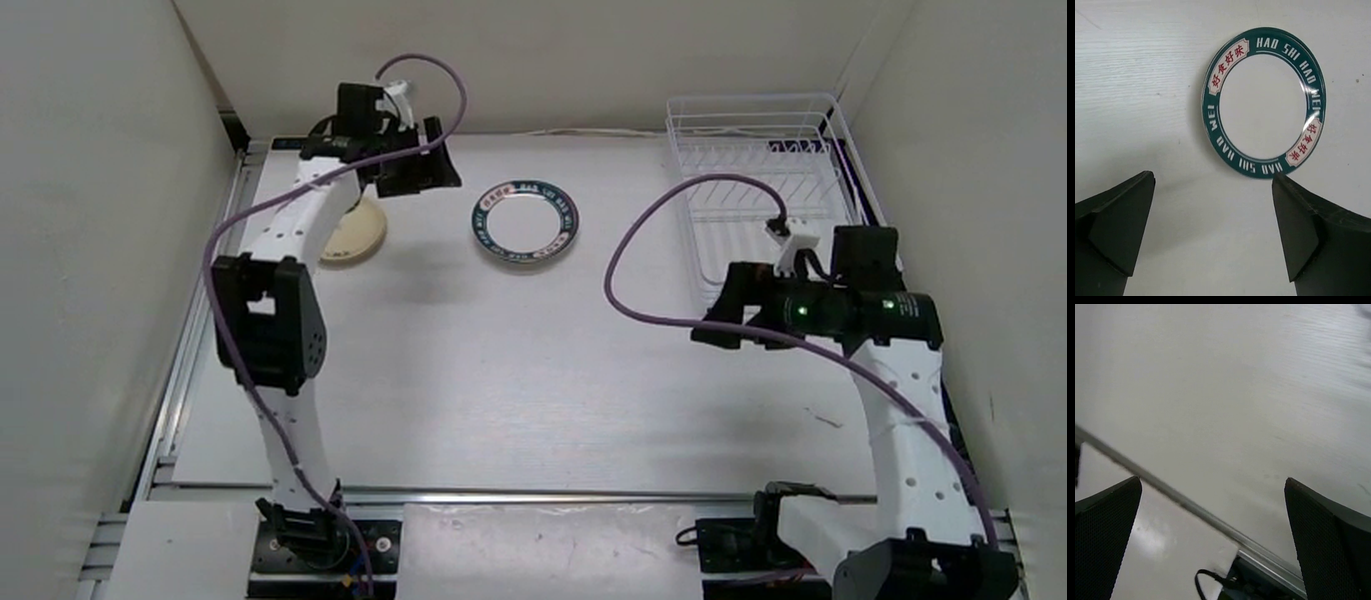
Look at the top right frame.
What lateral offset do the fingertips have to make up to be aligned with the green-rimmed plate near (1265, 105)? Report lengths in mm. Use a full sentence.
Taken left-right from the claw, the green-rimmed plate near (1265, 105) is located 65 mm right.

Along the gripper's forward direction, how far do the fingertips have left to the green-rimmed plate near (1265, 105)? Report lengths in mm. Use a full sentence.
In the gripper's forward direction, the gap from the tips to the green-rimmed plate near (1265, 105) measures 172 mm.

